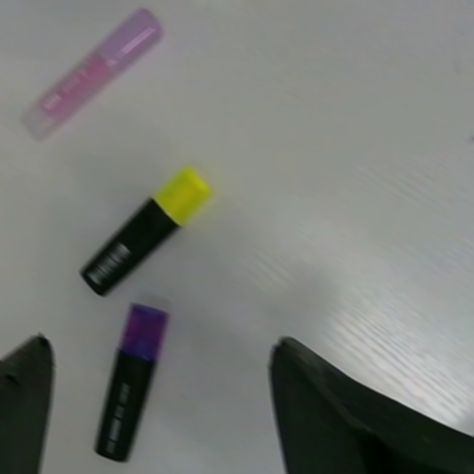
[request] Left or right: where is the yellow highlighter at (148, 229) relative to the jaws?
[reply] For the yellow highlighter at (148, 229), it's left.
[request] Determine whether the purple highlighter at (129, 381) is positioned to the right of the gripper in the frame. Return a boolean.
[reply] false
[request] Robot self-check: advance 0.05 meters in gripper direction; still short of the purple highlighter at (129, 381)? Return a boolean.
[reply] true
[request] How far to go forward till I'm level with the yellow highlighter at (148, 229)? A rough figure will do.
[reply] 0.18 meters more.
